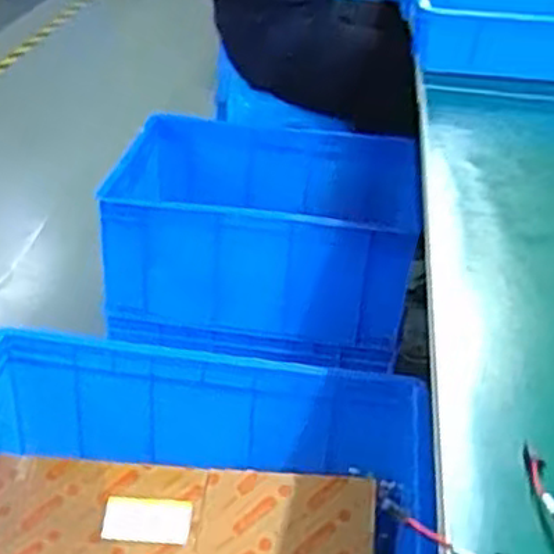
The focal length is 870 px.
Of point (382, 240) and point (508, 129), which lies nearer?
point (508, 129)

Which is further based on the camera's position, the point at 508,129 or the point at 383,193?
the point at 383,193

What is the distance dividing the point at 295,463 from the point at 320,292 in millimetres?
422

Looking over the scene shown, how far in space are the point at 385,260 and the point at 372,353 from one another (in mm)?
181

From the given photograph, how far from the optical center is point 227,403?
1.05m

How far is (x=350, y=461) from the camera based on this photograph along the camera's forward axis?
103.7 cm

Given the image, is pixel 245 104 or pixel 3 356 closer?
pixel 3 356

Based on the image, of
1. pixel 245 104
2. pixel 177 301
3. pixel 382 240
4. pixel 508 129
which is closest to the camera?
pixel 508 129

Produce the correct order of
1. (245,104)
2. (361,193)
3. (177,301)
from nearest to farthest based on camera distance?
(177,301) < (361,193) < (245,104)

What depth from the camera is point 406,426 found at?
1.02 meters

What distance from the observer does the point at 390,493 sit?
1038 mm

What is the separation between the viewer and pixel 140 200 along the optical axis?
1.38 meters

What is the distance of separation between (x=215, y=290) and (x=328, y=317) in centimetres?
19.6

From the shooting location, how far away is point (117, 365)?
3.426 feet

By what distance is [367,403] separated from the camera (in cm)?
102.2

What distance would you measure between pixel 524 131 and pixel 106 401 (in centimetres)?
58.6

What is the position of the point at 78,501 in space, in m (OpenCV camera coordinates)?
(-0.231, 0.263, 0.982)

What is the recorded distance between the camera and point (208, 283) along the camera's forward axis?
4.802 ft

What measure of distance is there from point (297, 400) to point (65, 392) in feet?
0.95

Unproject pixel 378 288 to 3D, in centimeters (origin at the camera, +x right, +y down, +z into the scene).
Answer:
(15.8, 1.9, 137.8)

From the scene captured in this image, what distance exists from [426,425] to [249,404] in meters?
0.21

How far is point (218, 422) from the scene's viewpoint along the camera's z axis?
1053mm

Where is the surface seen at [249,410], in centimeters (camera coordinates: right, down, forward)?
(-3.4, 16.3, 104.3)
